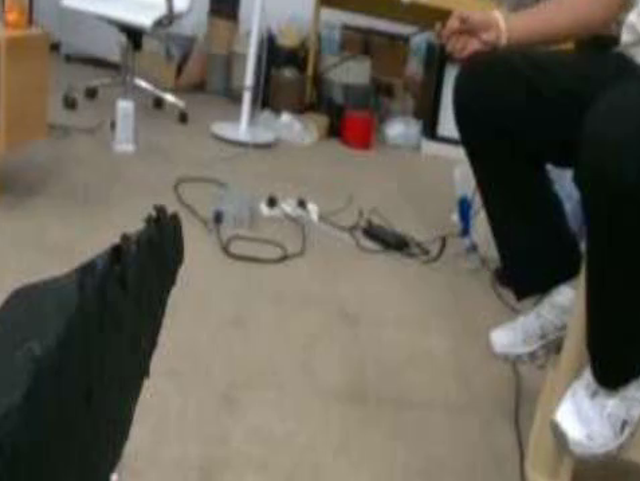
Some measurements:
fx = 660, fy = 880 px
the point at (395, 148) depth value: 384.3 centimetres
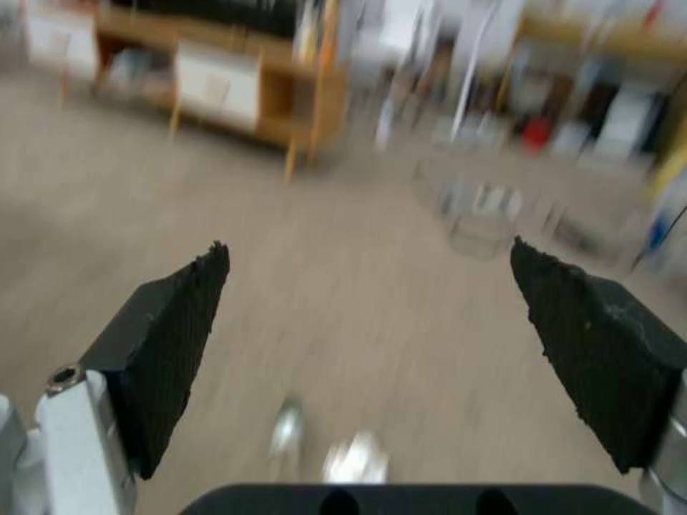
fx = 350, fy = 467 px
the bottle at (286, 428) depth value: 60.5 centimetres
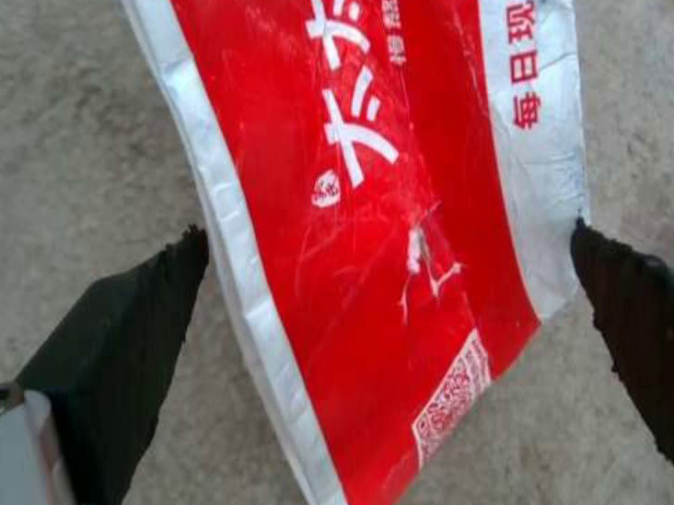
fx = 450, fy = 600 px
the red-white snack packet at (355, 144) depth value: 12.0 centimetres
